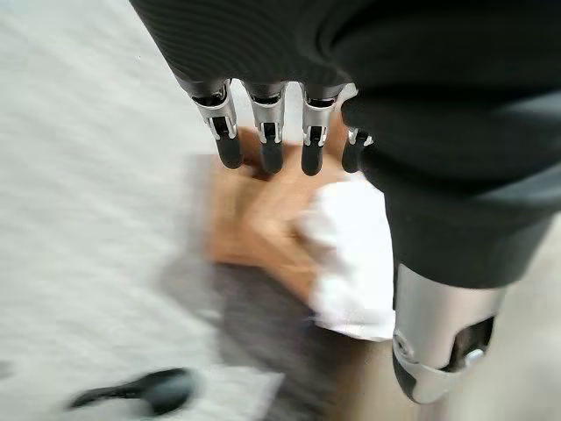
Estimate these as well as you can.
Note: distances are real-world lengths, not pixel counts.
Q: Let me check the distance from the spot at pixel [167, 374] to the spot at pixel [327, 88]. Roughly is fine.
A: 522 mm
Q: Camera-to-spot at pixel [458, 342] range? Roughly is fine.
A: 73 mm
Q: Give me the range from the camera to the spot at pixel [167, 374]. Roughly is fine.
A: 465 mm
